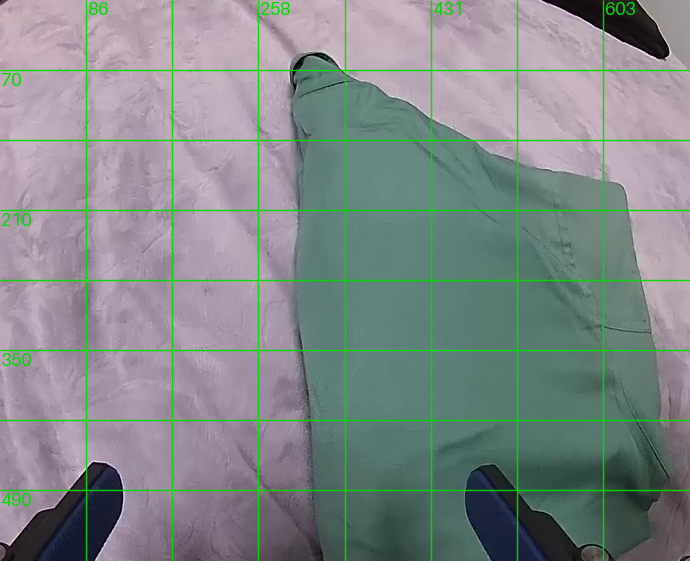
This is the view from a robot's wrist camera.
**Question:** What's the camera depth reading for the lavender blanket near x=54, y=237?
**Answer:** 0.259 metres

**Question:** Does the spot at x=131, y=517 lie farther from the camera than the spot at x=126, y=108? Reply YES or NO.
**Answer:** NO

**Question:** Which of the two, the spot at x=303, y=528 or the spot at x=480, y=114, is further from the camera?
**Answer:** the spot at x=480, y=114

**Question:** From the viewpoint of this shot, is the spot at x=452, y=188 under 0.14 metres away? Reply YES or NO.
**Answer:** NO

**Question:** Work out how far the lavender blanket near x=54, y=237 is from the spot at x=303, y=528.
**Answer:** 0.273 metres

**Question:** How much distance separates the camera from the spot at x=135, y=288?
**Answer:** 0.239 metres

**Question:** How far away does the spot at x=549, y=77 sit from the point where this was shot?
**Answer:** 0.432 metres

